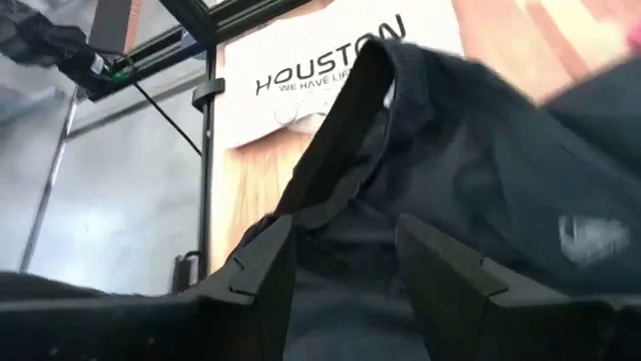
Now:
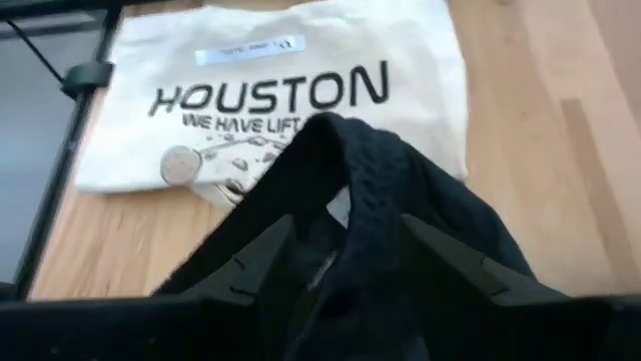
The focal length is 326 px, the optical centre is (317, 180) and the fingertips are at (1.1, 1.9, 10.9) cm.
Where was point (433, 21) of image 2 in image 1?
out of view
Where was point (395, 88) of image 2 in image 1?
[409, 28]
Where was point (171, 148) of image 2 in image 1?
[276, 107]
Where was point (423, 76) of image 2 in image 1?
[425, 15]
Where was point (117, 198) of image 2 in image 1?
[247, 147]
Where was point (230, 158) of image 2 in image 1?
[314, 102]
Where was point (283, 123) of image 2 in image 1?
[343, 74]
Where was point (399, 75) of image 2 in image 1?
[409, 19]
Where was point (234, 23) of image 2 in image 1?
[295, 25]
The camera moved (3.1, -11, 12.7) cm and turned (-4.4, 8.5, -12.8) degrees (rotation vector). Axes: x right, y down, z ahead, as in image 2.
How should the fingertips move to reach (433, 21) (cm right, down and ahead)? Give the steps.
Same point in image 1: out of view, so can't triangulate
Depth ≈ 24.2 cm
Right of the camera = (x - centre x) × depth / focal length = (433 - 317) × 24.2 / 326 = 8.6 cm
Down from the camera = (y - centre y) × depth / focal length = (21 - 180) × 24.2 / 326 = -11.8 cm
From the fingertips = (right, down, depth) - fingertips = (8.6, -11.8, 24.2) - (1.1, 1.9, 10.9) = (7.5, -13.7, 13.3) cm
Would closing now pinch that exact spot? no
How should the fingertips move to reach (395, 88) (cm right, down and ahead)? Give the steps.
Same point in image 1: (409, 28)
Lens distortion: small
With the camera's turn undone = (409, 28) rotated by (4.4, -8.5, 12.8) degrees = (395, 22)
Shift in y = 22 - 88 = -66 px
Pixels from centre = 22 - 180 = -158 px
Depth = (focal length × move down - pixels from centre × move ahead) / shift = (326 × (-11) - (-158) × 12.7) / (-66) = (-3586 - (-2006.6)) / (-66) = -1579.4 / (-66) = 23.9 cm
Right of the camera = (x - centre x) × depth / focal length = (395 - 317) × 23.9 / 326 = 5.7 cm
Down from the camera = (y - centre y) × depth / focal length = (88 - 180) × 23.9 / 326 = -6.7 cm
From the fingertips = (right, down, depth) - fingertips = (5.7, -6.7, 23.9) - (1.1, 1.9, 10.9) = (4.6, -8.6, 13.0) cm
Would closing now pinch that exact spot? no
